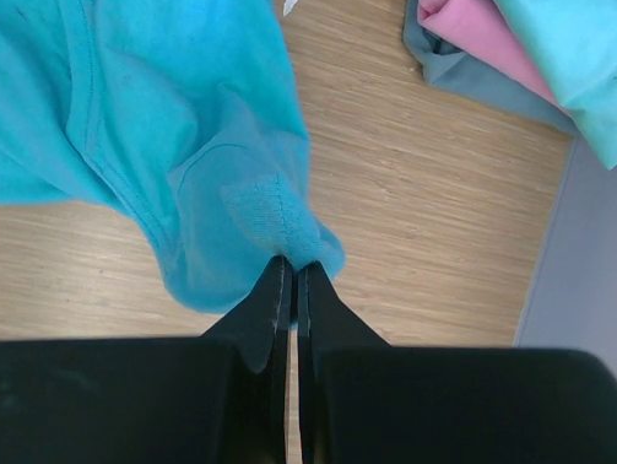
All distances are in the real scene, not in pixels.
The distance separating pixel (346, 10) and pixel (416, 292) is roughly 25 cm.
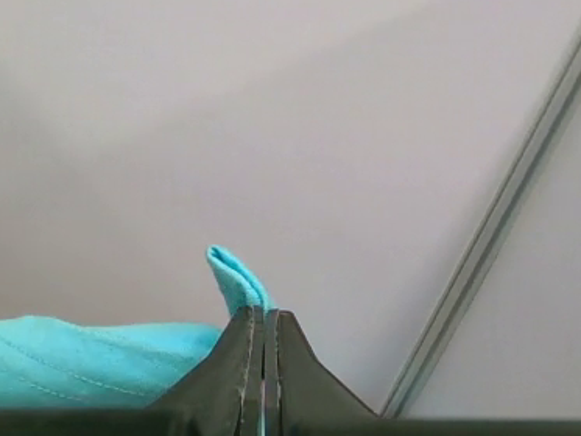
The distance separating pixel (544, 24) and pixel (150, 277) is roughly 62 cm.
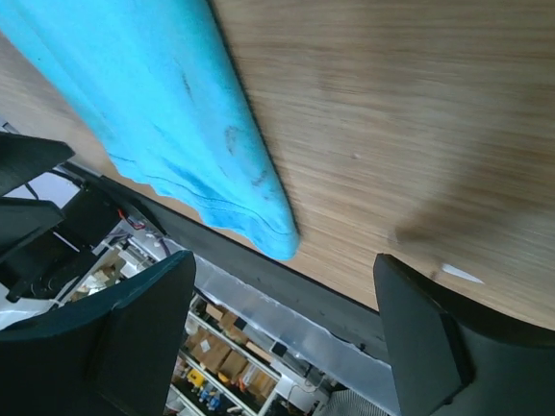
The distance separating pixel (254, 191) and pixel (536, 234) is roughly 11 cm.
